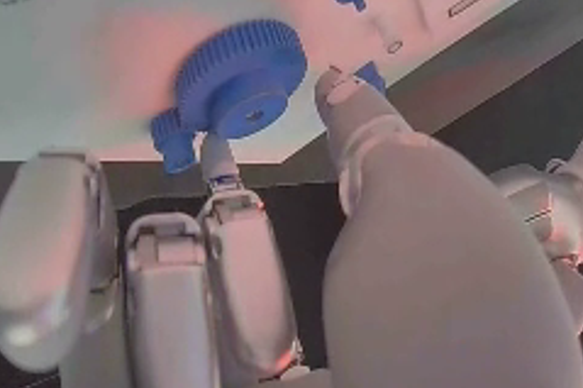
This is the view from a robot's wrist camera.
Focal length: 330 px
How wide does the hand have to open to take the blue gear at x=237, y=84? about 5.7 cm
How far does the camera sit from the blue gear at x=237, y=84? about 12.6 cm
